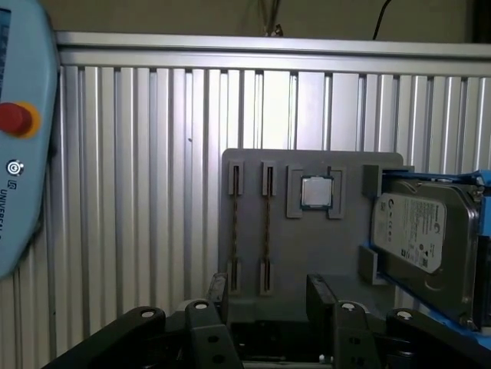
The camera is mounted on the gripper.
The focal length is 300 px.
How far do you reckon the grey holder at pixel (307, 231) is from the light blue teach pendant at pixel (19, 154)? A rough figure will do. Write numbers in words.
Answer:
twelve inches
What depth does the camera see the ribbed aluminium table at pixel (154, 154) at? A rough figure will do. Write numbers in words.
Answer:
fourteen inches
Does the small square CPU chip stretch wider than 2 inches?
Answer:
no
